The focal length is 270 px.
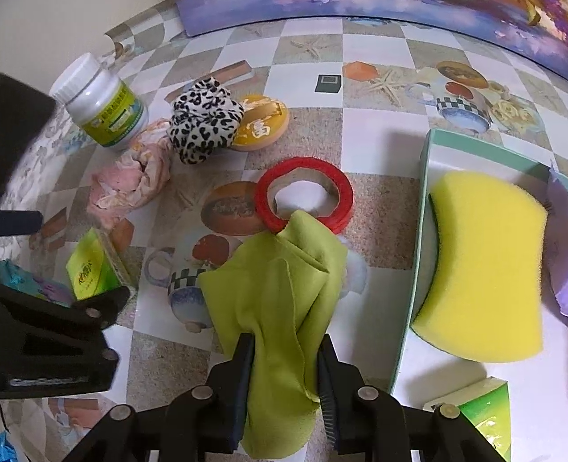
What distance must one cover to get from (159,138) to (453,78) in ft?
0.86

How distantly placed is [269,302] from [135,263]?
0.12m

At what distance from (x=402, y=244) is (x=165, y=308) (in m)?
0.15

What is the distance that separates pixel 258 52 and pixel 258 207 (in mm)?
195

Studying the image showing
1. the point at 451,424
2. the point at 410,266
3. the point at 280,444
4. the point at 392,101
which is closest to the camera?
the point at 451,424

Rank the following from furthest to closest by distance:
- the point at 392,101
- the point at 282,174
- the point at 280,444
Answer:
the point at 392,101, the point at 282,174, the point at 280,444

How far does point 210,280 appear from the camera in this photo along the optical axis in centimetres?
14.5

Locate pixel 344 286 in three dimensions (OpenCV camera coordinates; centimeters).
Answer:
(3.4, 3.0, 14.8)

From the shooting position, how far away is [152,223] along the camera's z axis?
192 mm

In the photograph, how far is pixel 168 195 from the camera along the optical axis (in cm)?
19.8

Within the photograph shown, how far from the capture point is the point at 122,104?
7.80 inches

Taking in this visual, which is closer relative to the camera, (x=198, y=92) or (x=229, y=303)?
(x=229, y=303)

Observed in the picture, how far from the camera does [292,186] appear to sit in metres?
0.18

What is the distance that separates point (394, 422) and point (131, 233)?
0.21 m

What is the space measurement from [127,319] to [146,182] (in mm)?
101

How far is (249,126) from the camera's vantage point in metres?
0.18

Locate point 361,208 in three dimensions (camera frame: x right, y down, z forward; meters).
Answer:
(0.047, -0.015, 0.163)

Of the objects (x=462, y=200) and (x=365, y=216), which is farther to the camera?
(x=365, y=216)

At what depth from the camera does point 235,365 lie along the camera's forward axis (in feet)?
0.29

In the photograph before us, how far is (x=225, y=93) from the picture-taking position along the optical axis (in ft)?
0.57

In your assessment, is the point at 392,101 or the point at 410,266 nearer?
the point at 410,266

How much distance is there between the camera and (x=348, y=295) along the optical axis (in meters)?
0.15

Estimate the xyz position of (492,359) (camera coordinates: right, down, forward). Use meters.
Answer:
(0.102, 0.057, 0.092)
